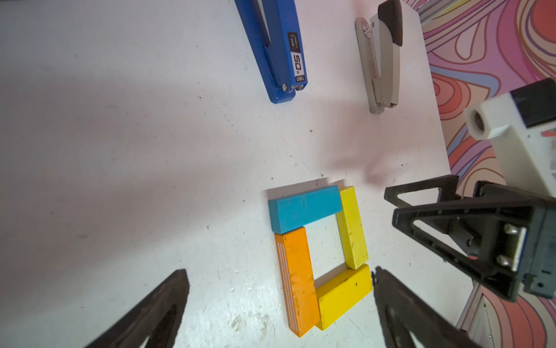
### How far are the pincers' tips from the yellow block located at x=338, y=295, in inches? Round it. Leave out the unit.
6

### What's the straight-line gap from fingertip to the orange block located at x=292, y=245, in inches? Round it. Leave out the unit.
3

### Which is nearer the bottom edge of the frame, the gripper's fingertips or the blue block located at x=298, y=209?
the gripper's fingertips

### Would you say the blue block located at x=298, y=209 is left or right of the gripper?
right

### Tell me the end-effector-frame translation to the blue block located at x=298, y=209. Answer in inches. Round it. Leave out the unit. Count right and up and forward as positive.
1, -1, 3

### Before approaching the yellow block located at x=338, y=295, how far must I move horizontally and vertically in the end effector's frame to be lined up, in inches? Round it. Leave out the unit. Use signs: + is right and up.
2, -4

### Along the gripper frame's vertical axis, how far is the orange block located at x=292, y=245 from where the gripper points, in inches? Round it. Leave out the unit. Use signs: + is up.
-2

